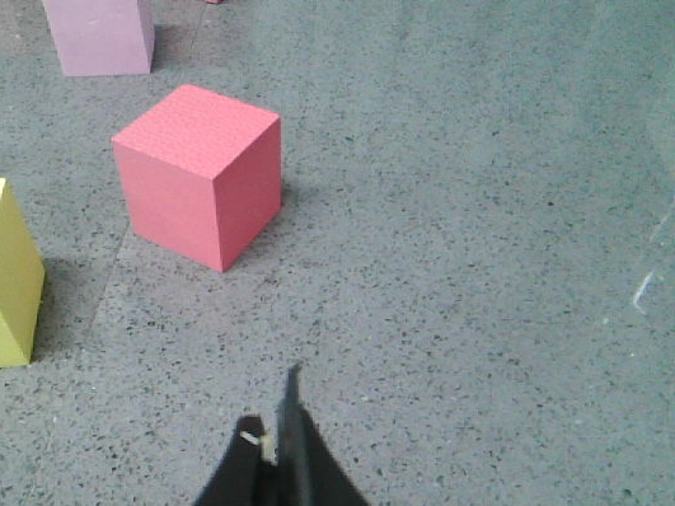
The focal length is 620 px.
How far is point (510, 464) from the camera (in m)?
0.252
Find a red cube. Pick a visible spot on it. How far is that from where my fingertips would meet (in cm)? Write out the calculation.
Where the fingertips would meet: pixel (280, 462), depth ≈ 11.7 cm
Red cube: pixel (198, 158), depth ≈ 29.1 cm
Ahead = object depth - fingertip depth = 29.1 - 11.7 = 17.4 cm
Right of the fingertips ≈ -3.3 cm
Down from the fingertips ≈ -9.3 cm
Distance = √(ahead² + right² + down²) = √(17.4² + (-3.3)² + (-9.3)²) = 20.0 cm
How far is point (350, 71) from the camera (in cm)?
46.1
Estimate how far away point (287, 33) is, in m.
0.503
